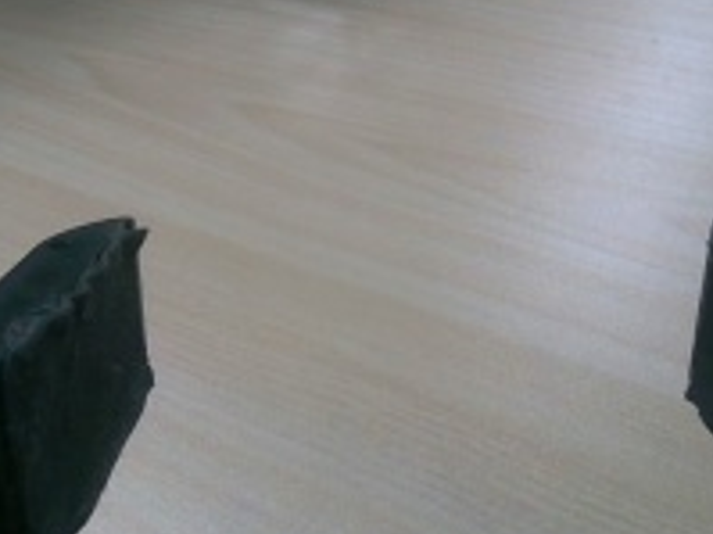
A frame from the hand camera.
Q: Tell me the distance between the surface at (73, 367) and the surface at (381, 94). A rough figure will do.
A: About 8 inches apart.
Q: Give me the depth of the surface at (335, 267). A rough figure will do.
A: Close to 8 inches.
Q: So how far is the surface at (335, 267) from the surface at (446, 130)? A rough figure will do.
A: ~3 inches
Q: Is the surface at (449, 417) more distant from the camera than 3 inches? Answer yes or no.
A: Yes.
